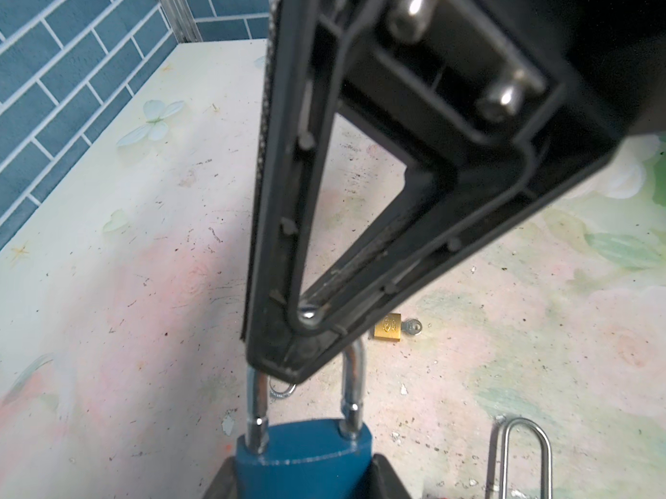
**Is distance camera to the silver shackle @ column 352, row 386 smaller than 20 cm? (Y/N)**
Y

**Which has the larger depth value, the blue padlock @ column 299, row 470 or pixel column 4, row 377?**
pixel column 4, row 377

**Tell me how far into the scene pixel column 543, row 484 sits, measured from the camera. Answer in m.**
about 0.196 m

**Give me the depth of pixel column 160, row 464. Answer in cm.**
about 22.5 cm

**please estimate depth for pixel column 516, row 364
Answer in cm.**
about 23.8 cm

